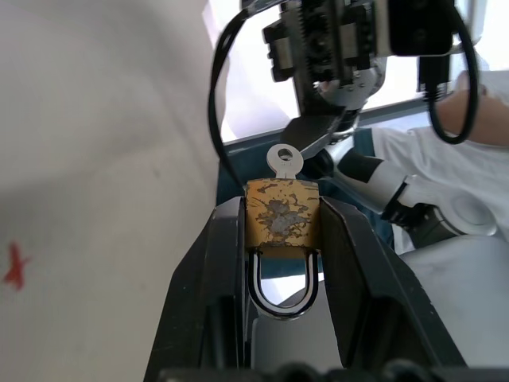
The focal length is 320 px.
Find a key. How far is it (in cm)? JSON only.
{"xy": [282, 161], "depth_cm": 11.5}
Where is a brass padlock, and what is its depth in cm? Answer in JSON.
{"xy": [280, 217], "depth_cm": 9.1}
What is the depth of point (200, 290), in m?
0.06
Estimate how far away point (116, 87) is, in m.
0.20
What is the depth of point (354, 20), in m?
0.17
